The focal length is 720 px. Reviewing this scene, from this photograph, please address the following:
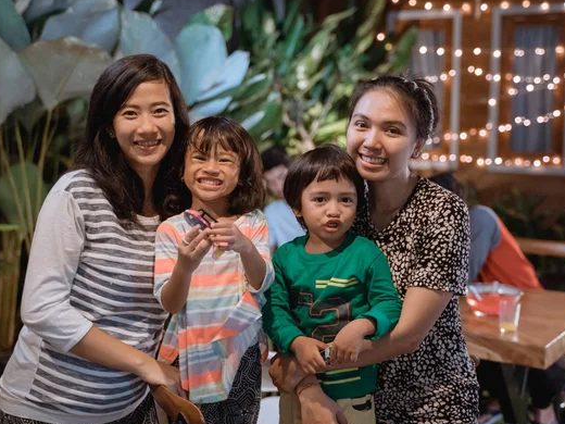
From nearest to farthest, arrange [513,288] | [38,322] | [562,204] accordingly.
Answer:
1. [38,322]
2. [513,288]
3. [562,204]

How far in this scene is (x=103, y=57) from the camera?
2.88 meters

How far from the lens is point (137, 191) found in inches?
60.2

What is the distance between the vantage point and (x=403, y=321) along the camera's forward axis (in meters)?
1.40

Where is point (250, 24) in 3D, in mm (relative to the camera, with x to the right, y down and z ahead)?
(-248, -1454, 5562)

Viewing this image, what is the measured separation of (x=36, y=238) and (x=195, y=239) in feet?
1.12

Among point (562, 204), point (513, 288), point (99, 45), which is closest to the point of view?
point (513, 288)

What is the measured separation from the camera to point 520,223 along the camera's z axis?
22.6 ft

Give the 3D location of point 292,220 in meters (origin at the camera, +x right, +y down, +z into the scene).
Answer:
(0.05, 0.04, 3.55)

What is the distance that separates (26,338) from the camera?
1.51 metres

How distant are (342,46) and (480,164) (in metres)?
1.94

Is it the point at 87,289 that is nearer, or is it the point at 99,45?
the point at 87,289

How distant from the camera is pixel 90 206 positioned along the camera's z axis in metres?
1.43

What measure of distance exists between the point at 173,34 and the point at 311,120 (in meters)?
1.54

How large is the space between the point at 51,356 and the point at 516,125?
6520mm

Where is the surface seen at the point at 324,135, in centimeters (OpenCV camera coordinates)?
(34, -62, 582)

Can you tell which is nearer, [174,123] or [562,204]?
[174,123]

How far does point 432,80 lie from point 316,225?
244 inches

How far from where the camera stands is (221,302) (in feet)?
4.70

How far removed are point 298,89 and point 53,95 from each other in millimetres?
2989

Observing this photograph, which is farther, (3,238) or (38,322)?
(3,238)

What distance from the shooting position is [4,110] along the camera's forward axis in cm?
279

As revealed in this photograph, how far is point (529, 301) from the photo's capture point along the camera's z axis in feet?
9.31
